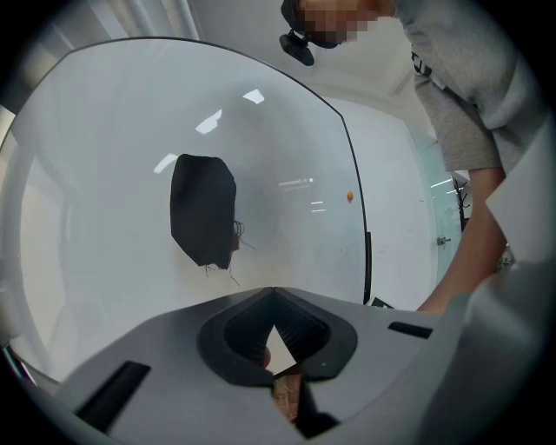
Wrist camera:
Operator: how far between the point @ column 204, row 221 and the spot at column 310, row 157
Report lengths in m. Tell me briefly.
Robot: Estimated: 0.302 meters.
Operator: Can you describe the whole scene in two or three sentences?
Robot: A fisheye camera looks past a grey gripper with black parts at a shiny white panel that reflects bright lights. A dark, angular patch with thin dark strands by its lower edge is on the panel. A person in grey clothing is on the right, with their face pixelated, and there is a pale wall and a glassy area behind.
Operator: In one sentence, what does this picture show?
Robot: A wide-angle view from a gripper shows a glossy white surface with a dark, irregularly shaped patch on it, and a person in grey clothing at the right.
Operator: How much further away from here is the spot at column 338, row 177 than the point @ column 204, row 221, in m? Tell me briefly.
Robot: Just about 0.255 meters.
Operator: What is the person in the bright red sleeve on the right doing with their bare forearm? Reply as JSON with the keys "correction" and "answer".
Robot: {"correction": "The sleeve is grey, not bright red.", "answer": "The bare forearm reaches down behind the grey gripper, but what the hand is doing can't be seen clearly."}
